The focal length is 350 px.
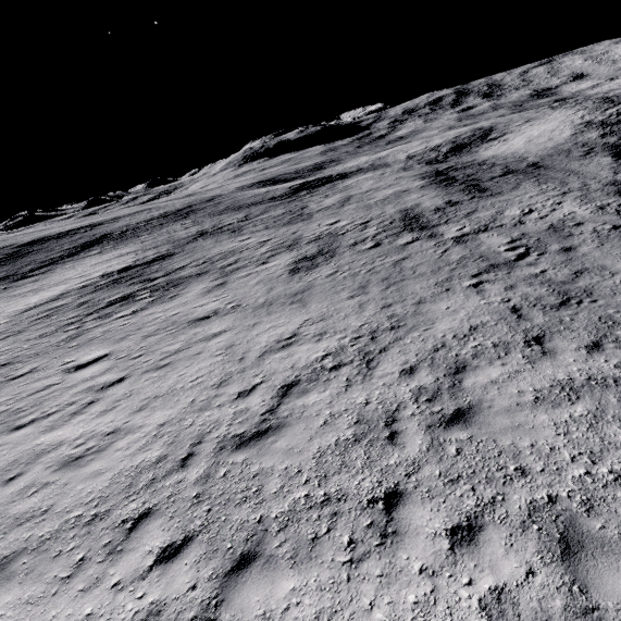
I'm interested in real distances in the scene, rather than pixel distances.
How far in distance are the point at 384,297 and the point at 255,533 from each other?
957cm

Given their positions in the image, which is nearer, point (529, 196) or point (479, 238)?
point (479, 238)

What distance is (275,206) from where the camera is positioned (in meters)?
41.3

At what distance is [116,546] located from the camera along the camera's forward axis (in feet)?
18.2

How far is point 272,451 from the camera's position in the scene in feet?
22.4

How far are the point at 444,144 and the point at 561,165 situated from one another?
2952 cm

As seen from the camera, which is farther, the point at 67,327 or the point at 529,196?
the point at 529,196

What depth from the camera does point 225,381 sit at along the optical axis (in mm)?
9913

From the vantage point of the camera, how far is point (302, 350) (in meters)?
10.6

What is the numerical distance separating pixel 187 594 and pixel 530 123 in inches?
2466

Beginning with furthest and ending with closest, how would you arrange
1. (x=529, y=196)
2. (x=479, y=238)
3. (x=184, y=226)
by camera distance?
(x=184, y=226) > (x=529, y=196) > (x=479, y=238)

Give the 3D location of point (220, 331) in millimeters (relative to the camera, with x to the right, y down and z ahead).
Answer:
(-3554, 782, 13701)

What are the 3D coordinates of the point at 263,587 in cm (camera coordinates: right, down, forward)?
(-59, 346, 451)

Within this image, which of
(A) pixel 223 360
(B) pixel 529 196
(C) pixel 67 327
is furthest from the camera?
(B) pixel 529 196

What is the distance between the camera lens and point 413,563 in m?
4.45

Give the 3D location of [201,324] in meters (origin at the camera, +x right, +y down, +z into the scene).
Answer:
(-4.66, 0.57, 14.90)

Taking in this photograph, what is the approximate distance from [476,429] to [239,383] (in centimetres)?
593

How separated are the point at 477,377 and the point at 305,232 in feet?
69.7

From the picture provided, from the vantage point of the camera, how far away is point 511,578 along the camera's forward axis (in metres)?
4.10

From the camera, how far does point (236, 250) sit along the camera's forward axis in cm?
2687

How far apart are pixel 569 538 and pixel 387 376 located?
4471mm

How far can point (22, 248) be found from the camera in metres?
51.1

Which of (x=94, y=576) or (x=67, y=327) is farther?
(x=67, y=327)
